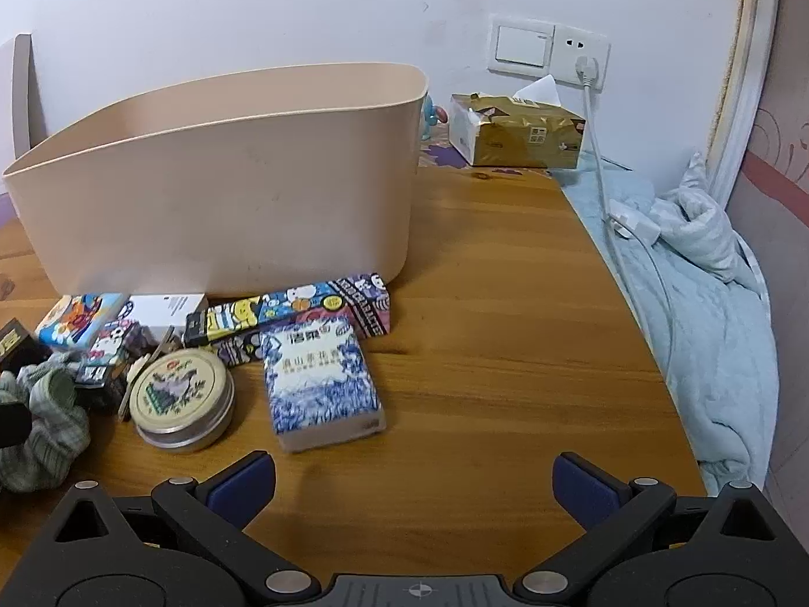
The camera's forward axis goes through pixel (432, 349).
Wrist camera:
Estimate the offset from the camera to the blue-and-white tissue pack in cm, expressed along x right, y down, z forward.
[-4.2, 1.5, 18.0]
